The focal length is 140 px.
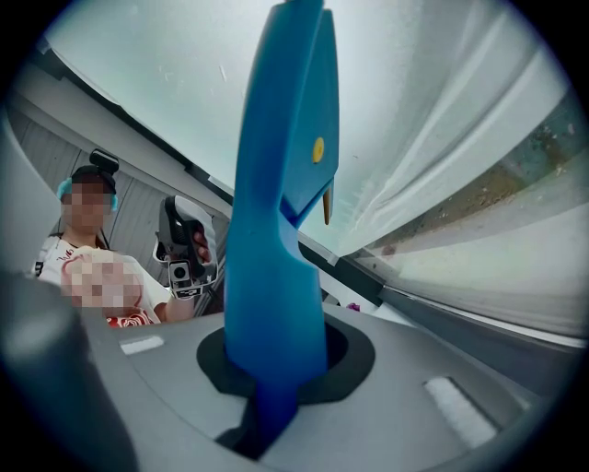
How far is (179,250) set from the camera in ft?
0.629

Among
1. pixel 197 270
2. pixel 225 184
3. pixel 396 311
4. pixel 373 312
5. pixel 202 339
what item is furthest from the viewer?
pixel 225 184

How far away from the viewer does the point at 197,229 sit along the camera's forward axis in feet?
0.586

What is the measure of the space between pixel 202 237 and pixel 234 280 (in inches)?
6.69

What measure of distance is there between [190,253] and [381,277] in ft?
2.824

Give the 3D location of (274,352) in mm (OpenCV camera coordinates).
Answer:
(-7, 52, 48)

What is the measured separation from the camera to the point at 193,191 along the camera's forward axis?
158.5 centimetres

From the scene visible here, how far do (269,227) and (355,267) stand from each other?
30.81 inches

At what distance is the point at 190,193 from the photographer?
1565 mm

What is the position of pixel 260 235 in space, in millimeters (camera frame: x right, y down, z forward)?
(-14, 2, 61)

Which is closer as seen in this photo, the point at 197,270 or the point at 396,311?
the point at 197,270

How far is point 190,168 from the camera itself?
4.244 feet

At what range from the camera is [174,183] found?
1313 mm

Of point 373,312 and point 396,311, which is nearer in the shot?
point 396,311

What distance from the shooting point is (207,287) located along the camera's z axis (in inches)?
8.70

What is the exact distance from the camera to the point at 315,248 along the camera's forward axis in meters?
0.800

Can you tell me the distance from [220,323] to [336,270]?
0.766 meters

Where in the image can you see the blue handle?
[281, 212]
